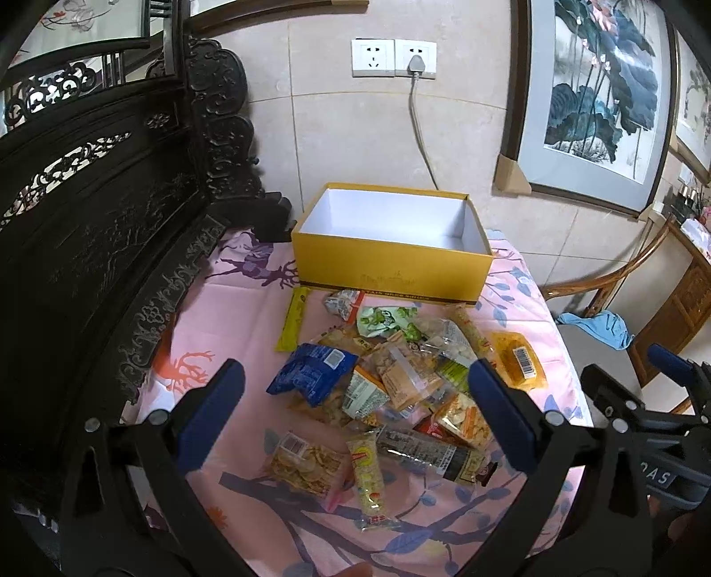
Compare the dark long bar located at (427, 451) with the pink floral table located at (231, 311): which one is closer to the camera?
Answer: The dark long bar
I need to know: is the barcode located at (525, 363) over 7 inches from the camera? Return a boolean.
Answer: True
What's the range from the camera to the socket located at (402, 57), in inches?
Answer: 15.9 inches
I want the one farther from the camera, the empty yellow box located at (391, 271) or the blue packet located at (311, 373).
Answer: The empty yellow box
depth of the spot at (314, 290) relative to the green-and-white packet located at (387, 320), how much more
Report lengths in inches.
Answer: 3.2 inches
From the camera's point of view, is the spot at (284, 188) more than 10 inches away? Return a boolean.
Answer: True
